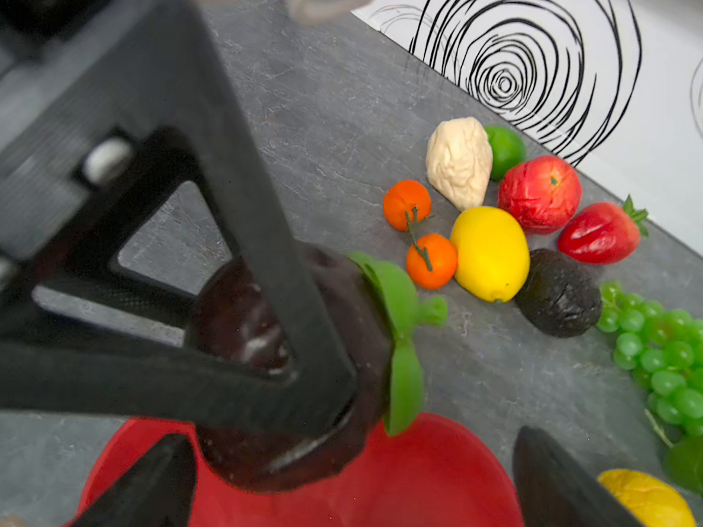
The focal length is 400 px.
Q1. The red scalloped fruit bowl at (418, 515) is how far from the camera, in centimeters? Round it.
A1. Maybe 22 cm.

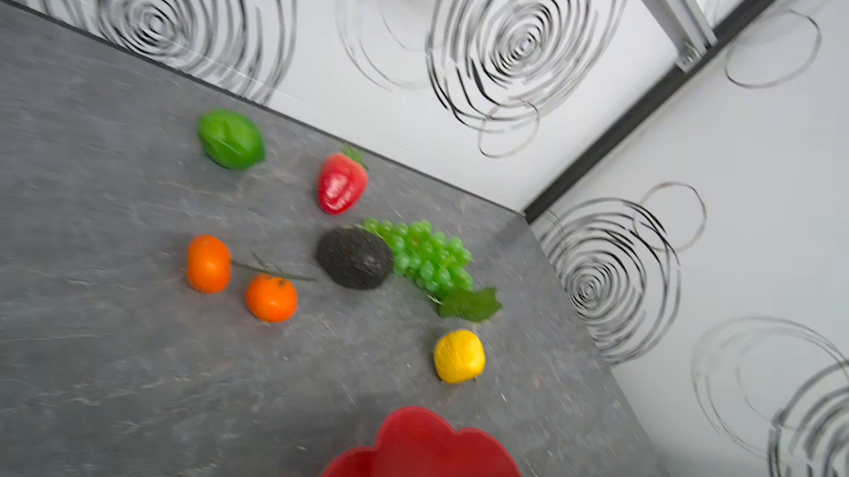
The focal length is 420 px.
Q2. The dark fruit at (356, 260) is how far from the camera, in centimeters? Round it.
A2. Maybe 42 cm.

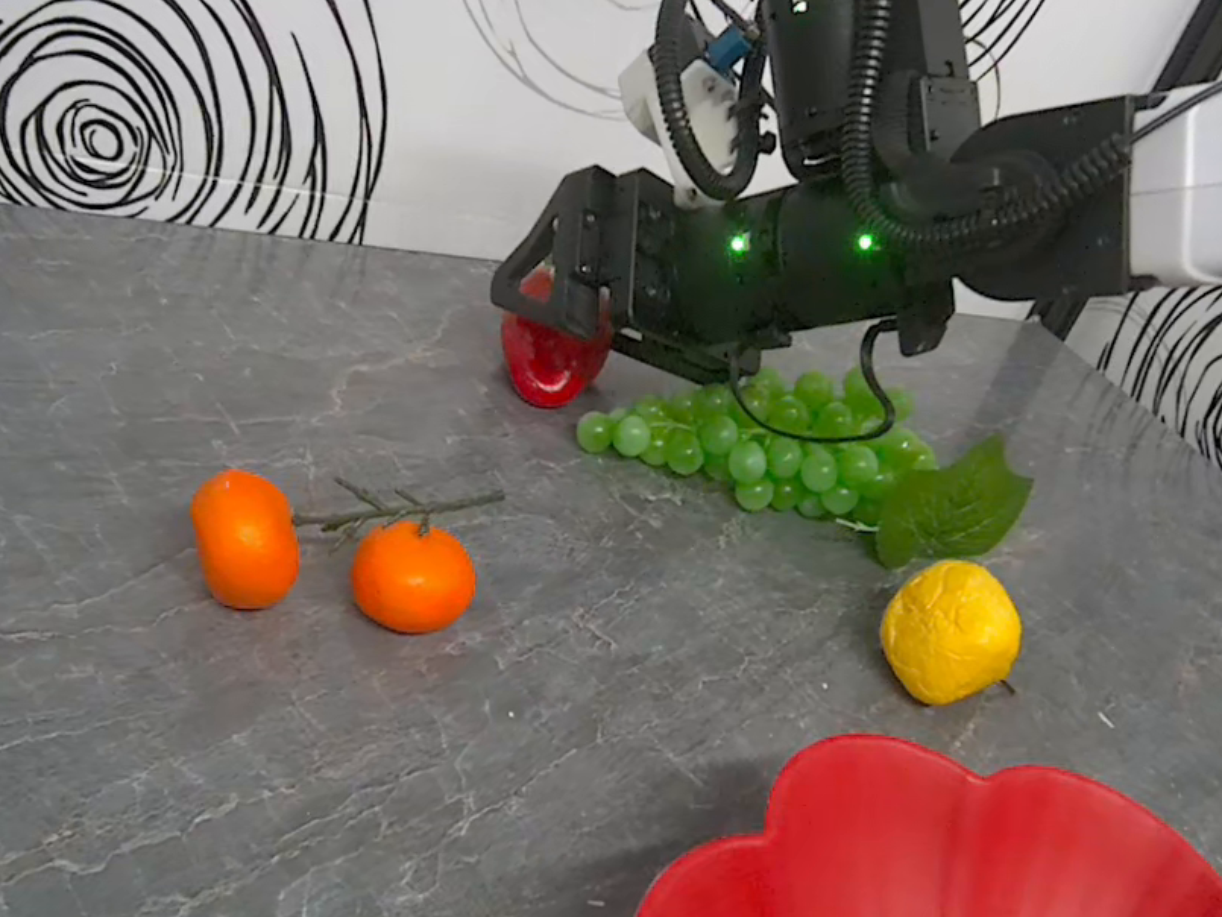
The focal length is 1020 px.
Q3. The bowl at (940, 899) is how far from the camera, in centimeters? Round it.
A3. Maybe 32 cm.

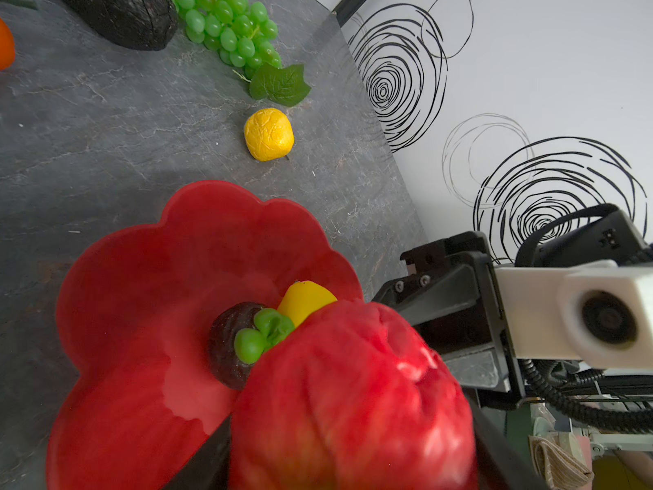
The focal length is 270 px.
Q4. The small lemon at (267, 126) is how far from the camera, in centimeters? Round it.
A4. Maybe 30 cm.

